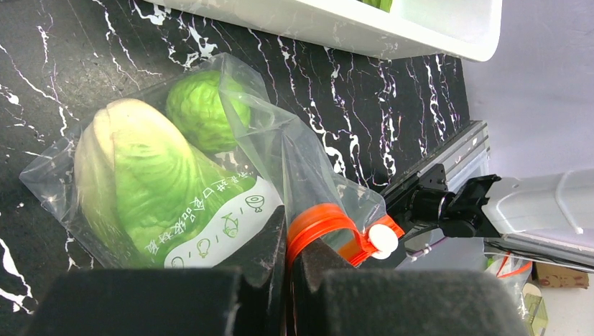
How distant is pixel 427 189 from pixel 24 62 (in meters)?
0.53

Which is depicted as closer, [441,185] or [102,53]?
[102,53]

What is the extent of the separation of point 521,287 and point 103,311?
1.02 meters

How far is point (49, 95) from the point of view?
0.24 meters

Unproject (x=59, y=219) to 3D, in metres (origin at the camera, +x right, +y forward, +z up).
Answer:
(-0.199, 0.254, -0.043)

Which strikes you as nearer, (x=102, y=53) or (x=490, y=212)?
(x=102, y=53)

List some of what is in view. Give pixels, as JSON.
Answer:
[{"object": "pale-green cabbage", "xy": [138, 184]}, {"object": "green ball", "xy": [203, 108]}]

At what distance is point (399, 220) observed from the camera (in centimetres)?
51.7

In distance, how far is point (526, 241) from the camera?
2.302ft

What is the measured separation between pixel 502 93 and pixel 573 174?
1.107 feet

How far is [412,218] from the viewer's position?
0.52m

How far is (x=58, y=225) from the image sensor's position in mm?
255

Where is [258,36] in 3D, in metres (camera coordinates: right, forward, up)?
(-0.043, 0.349, 0.148)

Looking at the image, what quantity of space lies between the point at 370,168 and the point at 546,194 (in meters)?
0.21

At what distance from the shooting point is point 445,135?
599mm

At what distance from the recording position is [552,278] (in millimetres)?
2308

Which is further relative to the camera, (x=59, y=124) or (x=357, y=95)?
(x=357, y=95)

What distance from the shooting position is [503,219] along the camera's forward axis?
15.74 inches
